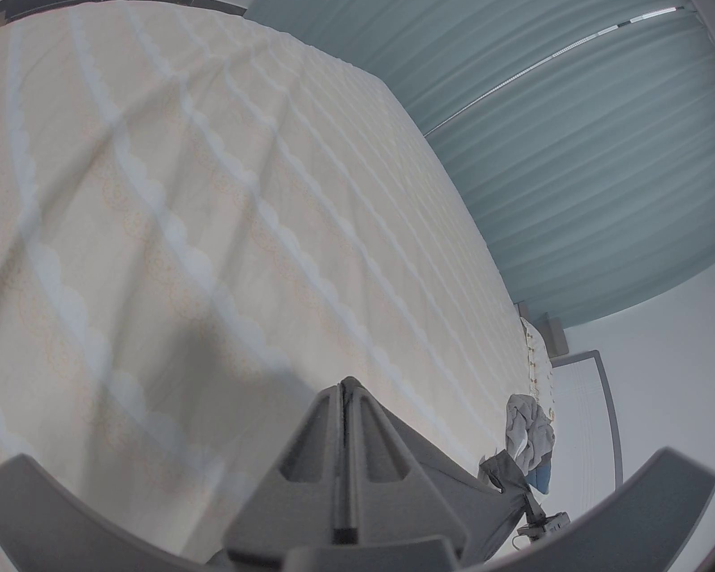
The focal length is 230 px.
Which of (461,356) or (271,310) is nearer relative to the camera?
(271,310)

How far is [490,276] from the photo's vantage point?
0.867m

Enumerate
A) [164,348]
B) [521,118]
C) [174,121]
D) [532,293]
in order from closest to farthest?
[164,348], [174,121], [521,118], [532,293]

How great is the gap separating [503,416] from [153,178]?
0.780 metres

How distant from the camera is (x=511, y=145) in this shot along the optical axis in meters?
1.014

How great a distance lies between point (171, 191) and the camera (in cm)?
12.1

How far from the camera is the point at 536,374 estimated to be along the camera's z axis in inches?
37.96

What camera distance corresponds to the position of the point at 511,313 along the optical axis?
3.347ft

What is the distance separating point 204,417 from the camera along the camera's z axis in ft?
0.348

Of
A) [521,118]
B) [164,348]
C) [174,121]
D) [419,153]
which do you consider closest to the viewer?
[164,348]

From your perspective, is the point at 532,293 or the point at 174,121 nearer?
the point at 174,121

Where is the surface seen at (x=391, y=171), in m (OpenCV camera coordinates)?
(0.068, -0.222, 0.422)

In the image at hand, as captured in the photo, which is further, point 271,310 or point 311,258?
point 311,258

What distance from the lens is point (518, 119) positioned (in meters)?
0.921

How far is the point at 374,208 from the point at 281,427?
0.281m

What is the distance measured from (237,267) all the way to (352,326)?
0.114 m

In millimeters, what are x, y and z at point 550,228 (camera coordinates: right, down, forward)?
(1193, -335, 1171)

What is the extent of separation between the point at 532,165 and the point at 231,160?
1501 mm

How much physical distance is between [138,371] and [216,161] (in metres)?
0.162

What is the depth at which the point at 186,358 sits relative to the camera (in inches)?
4.27

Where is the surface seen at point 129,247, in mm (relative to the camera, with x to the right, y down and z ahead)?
(-130, -20, 96)

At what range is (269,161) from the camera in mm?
196

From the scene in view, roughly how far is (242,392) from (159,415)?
0.167 ft
